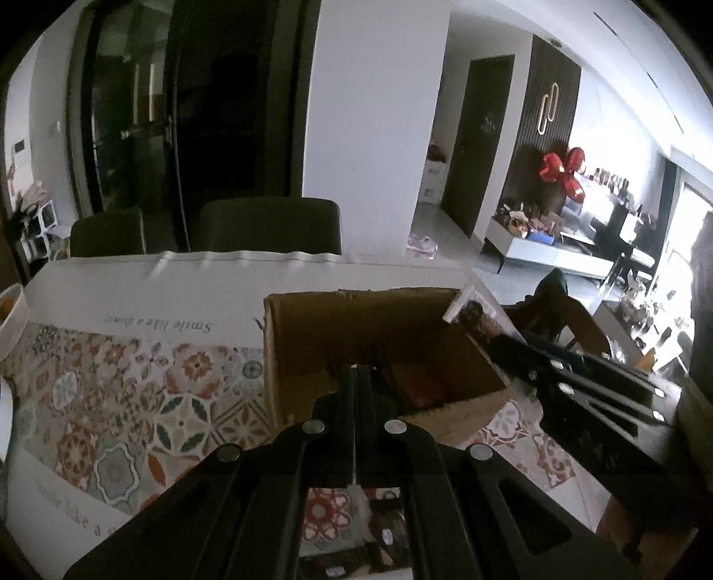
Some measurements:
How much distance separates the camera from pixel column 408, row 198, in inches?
52.9 in.
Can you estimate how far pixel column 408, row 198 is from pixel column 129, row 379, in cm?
138.6 cm.
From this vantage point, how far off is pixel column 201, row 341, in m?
0.393 m.
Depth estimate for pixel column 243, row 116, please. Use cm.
107.9 cm.
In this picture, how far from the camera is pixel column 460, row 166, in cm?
277.2 cm.
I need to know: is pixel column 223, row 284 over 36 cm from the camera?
Yes.
